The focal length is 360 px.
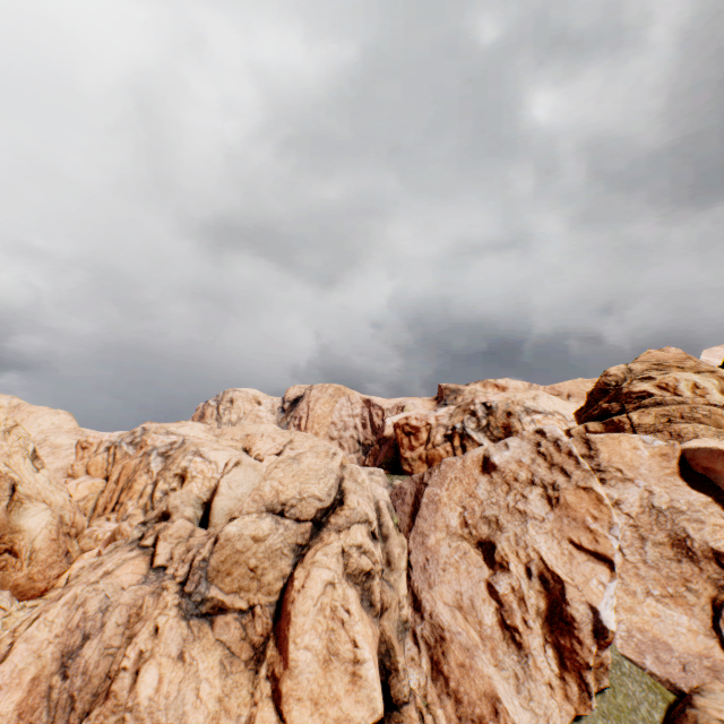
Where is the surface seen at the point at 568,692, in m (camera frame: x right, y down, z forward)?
(4.15, 6.64, 7.27)

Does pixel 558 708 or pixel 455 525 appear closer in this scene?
pixel 558 708

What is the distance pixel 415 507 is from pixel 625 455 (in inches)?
276

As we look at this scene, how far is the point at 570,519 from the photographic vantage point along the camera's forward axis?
8.79 m

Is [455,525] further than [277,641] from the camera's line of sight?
Yes

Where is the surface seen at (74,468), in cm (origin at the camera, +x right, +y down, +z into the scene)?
(-5023, 1865, 6316)

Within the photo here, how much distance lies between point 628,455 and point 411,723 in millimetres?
9691

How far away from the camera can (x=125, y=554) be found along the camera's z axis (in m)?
10.1

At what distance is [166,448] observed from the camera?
2179 inches

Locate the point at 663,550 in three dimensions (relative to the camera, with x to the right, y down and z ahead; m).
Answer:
(7.89, 4.93, 9.48)

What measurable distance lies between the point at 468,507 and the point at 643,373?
1062 cm

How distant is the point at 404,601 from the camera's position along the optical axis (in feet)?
29.7

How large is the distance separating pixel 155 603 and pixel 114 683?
1.54 meters

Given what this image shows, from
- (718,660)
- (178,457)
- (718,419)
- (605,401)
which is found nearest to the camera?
(718,660)

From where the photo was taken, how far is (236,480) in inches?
494

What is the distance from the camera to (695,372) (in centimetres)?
1433

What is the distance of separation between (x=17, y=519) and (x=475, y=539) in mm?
37732

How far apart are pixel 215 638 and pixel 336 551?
11.1ft

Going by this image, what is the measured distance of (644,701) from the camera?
7.32 metres

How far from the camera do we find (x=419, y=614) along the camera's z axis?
8.87 metres

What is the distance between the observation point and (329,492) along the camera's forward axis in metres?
9.47

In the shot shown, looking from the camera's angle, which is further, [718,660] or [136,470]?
[136,470]

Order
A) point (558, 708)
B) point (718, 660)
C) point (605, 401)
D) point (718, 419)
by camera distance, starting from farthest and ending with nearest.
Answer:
point (605, 401), point (718, 419), point (718, 660), point (558, 708)
